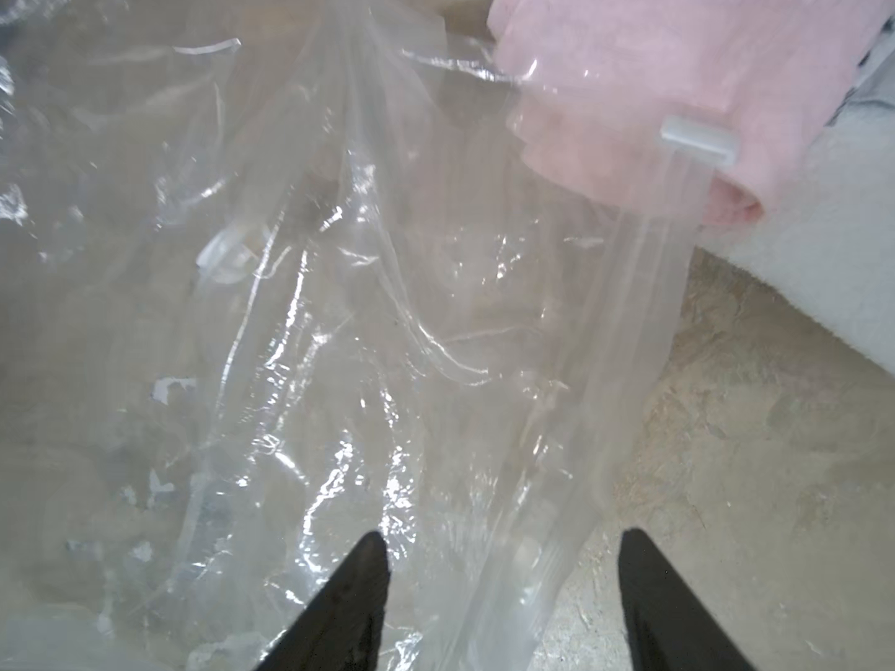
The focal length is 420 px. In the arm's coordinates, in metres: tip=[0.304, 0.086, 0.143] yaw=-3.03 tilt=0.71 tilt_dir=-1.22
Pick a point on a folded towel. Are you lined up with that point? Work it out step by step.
Folded towel: at (649, 30)
Going straight down, the gripper lands at: (550, 478)
Gap right in the image: about 0.055 m
Gap up in the image: about 0.195 m
Image right, in the arm's axes = (cos(yaw), sin(yaw)) = (cos(-3.03), sin(-3.03)) = (-0.994, -0.111)
Image up, in the arm's axes = (-sin(yaw), cos(yaw)) = (0.111, -0.994)
Move = gap right * image right + gap up * image up = 0.055 * (-0.994, -0.111) + 0.195 * (0.111, -0.994) = (-0.033, -0.200) m
New position = tip + move = (0.304, 0.086) + (-0.033, -0.200) = (0.271, -0.114) m
Length of the move = sqrt((-0.033)^2 + (-0.200)^2) = 0.203 m
Lined up (within 0.02 m)? 0.203 >= 0.02, so no
